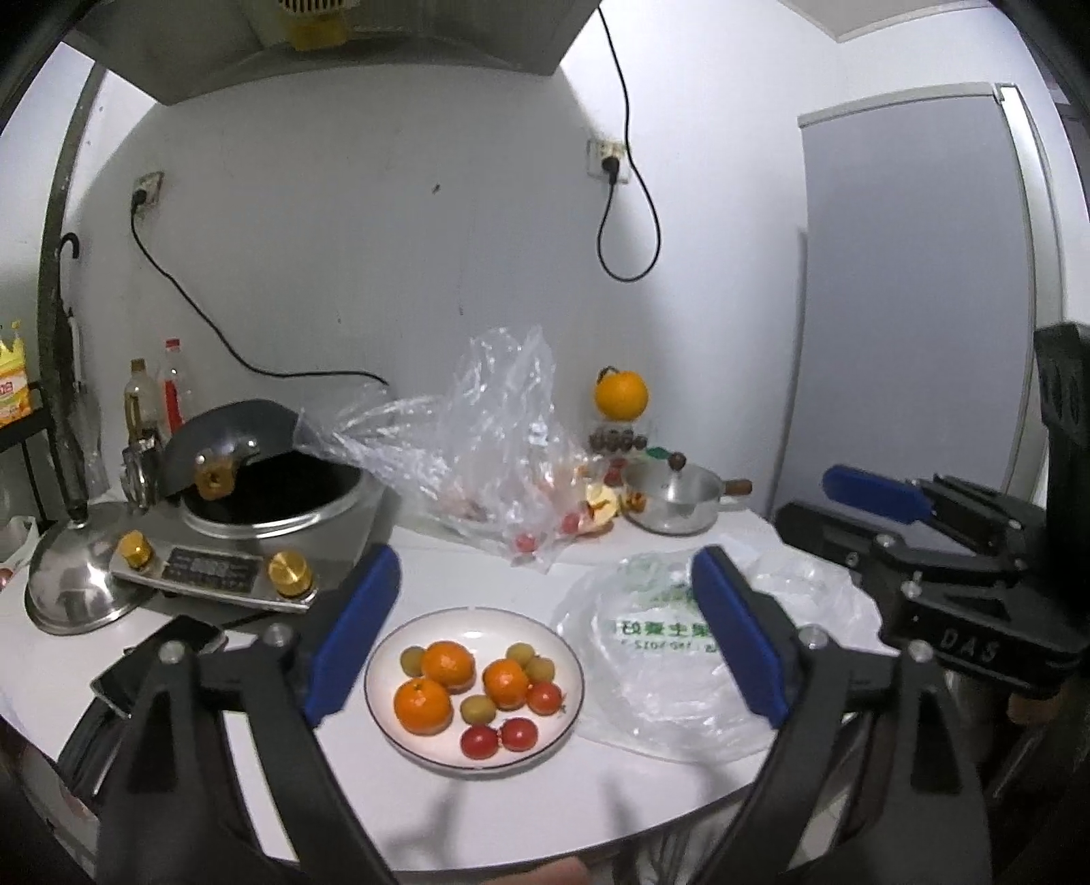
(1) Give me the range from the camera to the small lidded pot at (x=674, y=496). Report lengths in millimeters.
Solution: 603 millimeters, roughly.
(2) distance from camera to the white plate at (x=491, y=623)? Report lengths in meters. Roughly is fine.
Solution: 0.36 meters.
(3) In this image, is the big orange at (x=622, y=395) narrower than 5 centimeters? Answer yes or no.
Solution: No
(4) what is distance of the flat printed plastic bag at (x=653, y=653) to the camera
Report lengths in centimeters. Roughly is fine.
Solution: The depth is 36 centimeters.
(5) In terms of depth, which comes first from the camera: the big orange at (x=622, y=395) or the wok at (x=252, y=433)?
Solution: Going with the wok.
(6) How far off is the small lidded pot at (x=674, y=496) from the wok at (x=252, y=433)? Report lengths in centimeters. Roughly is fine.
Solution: I get 61 centimeters.
